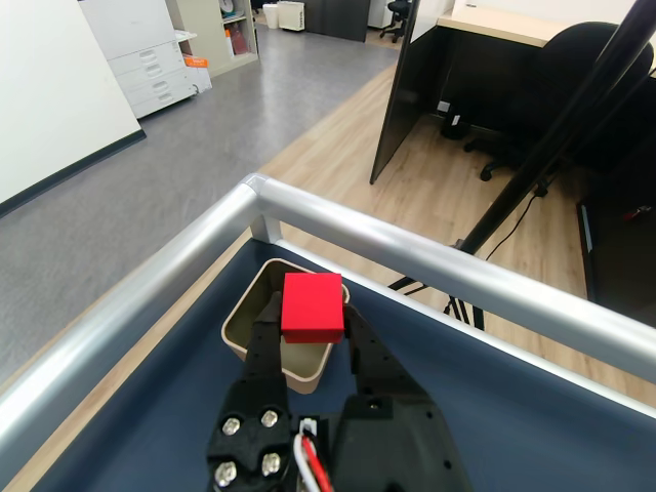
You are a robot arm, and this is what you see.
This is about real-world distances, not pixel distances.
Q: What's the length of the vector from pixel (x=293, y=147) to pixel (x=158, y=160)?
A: 0.98 m.
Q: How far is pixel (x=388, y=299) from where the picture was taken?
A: 0.29 m.
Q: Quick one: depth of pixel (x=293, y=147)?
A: 1.96 m.
